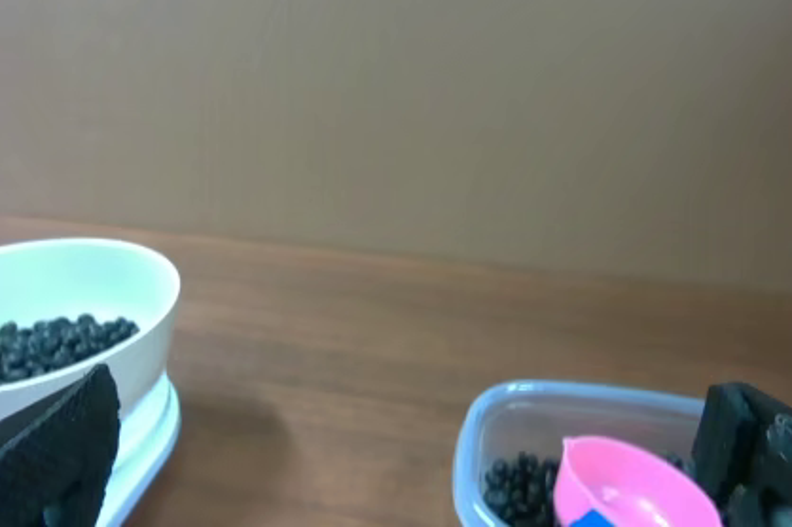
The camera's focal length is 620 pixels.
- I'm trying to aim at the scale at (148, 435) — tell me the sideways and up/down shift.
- Approximately 15.4 cm left and 20.2 cm down.
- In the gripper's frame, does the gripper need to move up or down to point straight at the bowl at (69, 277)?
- Shift down.
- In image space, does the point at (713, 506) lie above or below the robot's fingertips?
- In the picture, the point at (713, 506) is below the robot's fingertips.
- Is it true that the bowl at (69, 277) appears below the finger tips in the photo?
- No.
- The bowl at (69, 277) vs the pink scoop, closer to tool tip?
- Looks like the pink scoop.
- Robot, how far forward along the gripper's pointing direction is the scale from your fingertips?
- 18.3 cm ahead.
